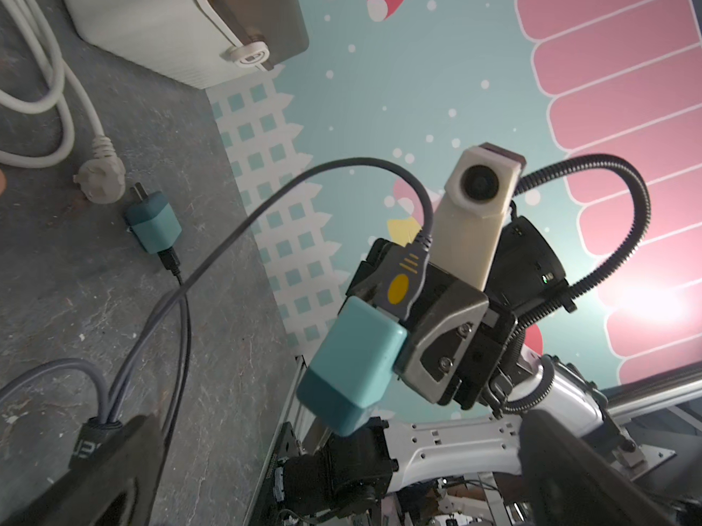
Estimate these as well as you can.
Determine if the end effector, advanced 7.2 cm along its pointing direction, would still be short of the teal adapter at (346, 379).
Answer:
no
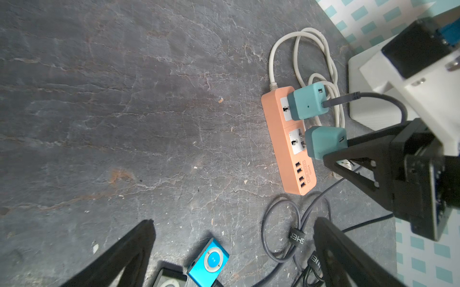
Determine if the end effector, advanced 24 cm along its pointing direction, would still be short of the teal adapter at (305, 100).
Answer:
no
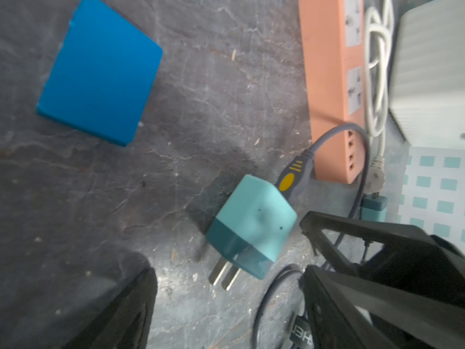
Determine if the end effector, advanced 8 cm along its pointing direction, would still be short of the orange power strip at (332, 19).
Answer:
yes
